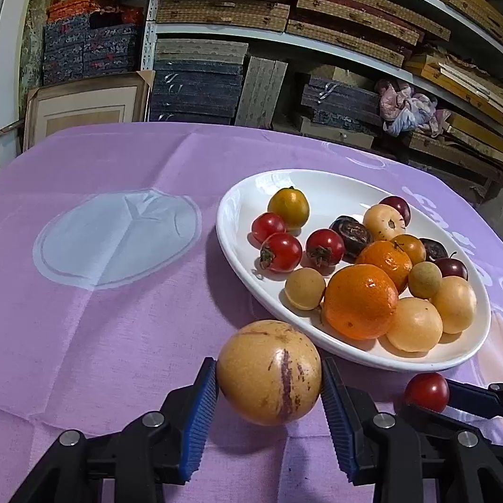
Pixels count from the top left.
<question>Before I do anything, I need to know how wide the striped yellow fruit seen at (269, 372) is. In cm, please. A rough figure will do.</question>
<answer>Close to 4 centimeters.</answer>
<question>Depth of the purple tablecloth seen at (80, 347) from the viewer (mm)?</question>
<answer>It's 153 millimeters away.</answer>
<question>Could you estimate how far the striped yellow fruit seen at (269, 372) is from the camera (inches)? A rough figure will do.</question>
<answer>Roughly 4 inches.</answer>
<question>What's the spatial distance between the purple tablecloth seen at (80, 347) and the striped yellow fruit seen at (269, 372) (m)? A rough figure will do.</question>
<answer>My estimate is 0.13 meters.</answer>
